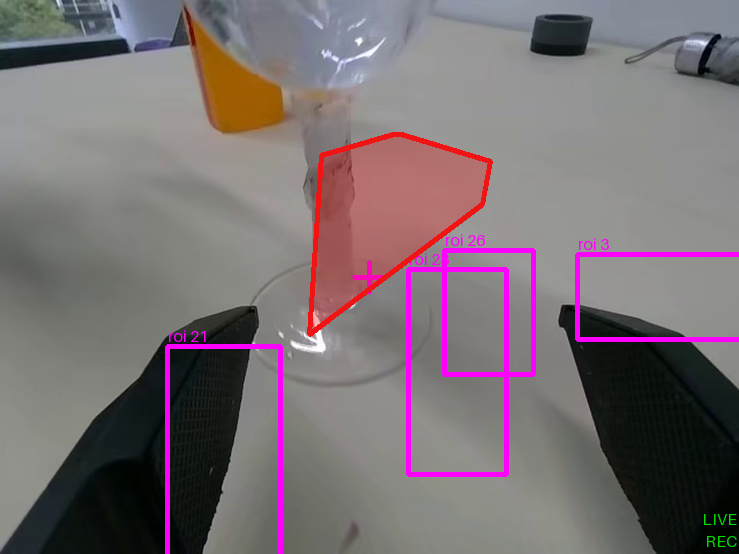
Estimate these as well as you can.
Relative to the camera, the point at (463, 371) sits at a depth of 0.15 m.
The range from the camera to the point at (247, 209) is 0.25 m.
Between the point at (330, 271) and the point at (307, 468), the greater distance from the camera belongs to the point at (330, 271).
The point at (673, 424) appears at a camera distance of 0.07 m.
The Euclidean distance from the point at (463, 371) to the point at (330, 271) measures 0.06 m.
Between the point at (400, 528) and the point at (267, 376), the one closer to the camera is the point at (400, 528).
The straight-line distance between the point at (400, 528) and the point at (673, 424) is 0.07 m.
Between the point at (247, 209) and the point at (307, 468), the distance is 0.17 m.
